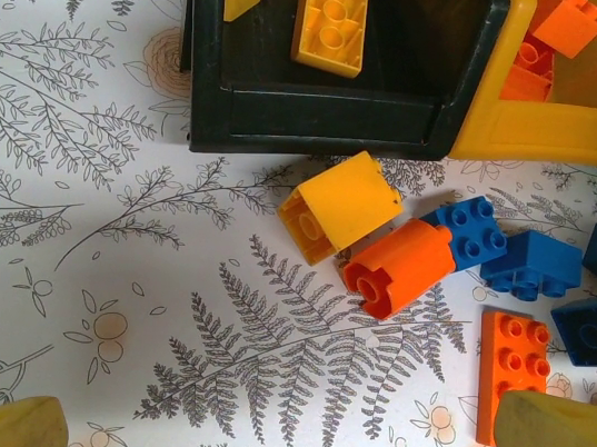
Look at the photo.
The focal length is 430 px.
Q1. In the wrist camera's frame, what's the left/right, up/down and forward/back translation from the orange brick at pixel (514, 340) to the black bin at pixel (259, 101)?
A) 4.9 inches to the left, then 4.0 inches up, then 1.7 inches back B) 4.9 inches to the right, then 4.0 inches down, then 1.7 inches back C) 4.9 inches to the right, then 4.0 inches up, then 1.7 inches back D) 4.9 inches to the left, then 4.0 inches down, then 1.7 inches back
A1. A

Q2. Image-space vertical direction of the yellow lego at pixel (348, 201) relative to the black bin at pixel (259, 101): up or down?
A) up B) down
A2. B

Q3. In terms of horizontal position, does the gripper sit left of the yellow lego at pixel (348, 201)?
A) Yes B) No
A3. A

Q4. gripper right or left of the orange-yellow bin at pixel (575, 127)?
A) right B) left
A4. B

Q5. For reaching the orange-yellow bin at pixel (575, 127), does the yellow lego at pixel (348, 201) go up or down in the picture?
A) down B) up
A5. B

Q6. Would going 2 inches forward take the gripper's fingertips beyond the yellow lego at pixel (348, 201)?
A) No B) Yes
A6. A

